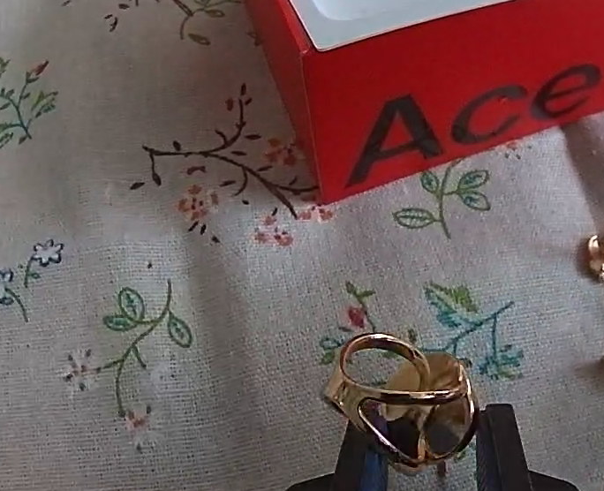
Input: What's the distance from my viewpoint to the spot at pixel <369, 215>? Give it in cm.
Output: It's roughly 16.6cm from the lens.
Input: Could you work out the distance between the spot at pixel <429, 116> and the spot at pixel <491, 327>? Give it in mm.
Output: 52mm or so.
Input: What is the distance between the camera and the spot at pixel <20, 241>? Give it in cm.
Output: It's roughly 16.6cm from the lens.
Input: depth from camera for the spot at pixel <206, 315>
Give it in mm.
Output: It's 155mm away.
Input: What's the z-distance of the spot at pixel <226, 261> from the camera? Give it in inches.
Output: 6.3in from the camera.
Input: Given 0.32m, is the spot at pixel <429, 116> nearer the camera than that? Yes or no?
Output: Yes.
